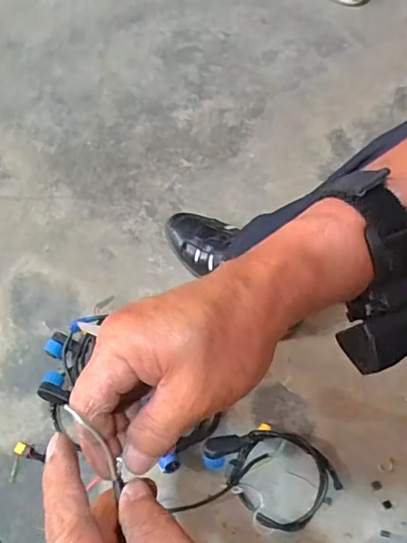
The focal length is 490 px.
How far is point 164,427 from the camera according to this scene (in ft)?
0.79

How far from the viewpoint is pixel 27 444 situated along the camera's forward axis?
0.69 m

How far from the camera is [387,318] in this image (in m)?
0.28

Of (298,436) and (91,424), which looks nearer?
(91,424)

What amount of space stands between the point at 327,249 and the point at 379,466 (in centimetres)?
58.0

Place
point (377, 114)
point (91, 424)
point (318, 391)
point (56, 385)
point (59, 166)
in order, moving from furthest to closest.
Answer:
point (377, 114) > point (59, 166) > point (318, 391) > point (56, 385) > point (91, 424)

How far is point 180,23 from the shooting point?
984 mm

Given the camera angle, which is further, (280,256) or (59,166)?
(59,166)

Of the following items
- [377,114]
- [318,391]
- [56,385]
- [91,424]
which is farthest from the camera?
[377,114]

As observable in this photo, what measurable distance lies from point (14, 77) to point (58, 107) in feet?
0.40

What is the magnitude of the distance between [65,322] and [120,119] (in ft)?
1.26

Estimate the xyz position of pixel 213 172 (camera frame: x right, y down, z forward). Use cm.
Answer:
(1.5, -16.5, 88.3)

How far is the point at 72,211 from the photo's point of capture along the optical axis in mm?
843

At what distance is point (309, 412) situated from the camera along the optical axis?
2.434ft

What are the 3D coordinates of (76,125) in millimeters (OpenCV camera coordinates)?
(-230, -254, 901)

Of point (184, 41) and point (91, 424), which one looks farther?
point (184, 41)

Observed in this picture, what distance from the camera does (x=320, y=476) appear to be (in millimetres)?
696

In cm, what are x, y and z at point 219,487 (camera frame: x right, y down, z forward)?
(2.3, 31.2, 67.7)

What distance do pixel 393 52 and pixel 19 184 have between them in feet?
2.34

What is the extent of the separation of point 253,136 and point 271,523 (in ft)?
2.09

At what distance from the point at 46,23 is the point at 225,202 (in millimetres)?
500

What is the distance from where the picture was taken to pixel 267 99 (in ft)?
3.06

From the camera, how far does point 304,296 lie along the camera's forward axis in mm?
252
